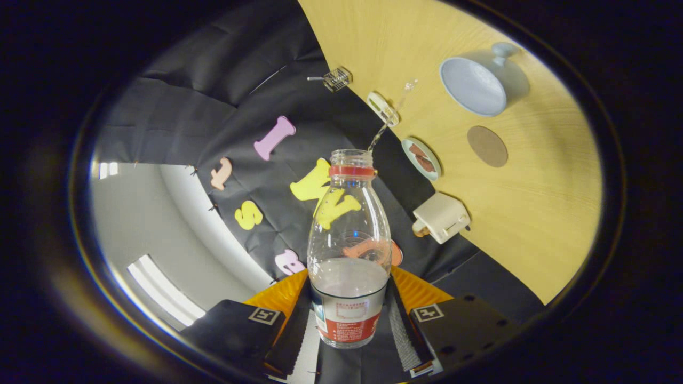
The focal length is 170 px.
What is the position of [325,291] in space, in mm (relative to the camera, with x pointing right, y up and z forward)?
(-13, -68, 97)

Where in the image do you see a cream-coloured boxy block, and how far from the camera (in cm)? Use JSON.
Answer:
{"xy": [441, 217], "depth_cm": 50.8}

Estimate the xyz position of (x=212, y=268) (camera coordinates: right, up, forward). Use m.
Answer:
(-1.373, -0.816, 1.243)

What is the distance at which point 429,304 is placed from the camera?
75mm

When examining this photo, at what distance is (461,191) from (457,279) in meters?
0.660

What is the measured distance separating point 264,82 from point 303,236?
45.49 inches

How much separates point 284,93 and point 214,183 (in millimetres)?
923

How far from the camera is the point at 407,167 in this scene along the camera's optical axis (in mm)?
747

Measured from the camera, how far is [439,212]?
1.714 ft

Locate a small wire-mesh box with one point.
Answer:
[337, 79]

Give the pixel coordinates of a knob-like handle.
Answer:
(503, 50)

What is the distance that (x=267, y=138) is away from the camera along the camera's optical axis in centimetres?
87.9

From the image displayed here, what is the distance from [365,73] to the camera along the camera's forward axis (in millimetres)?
416

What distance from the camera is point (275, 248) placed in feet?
3.575

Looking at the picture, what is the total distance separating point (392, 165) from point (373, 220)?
709 mm

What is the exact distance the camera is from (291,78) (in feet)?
2.430

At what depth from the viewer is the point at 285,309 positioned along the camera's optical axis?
0.254 ft

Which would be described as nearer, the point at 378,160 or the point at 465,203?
the point at 465,203

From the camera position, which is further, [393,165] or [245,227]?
[245,227]

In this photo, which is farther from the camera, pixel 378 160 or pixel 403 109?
pixel 378 160

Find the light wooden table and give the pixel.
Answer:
[533,213]

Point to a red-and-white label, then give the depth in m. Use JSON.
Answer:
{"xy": [349, 320], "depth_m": 0.096}
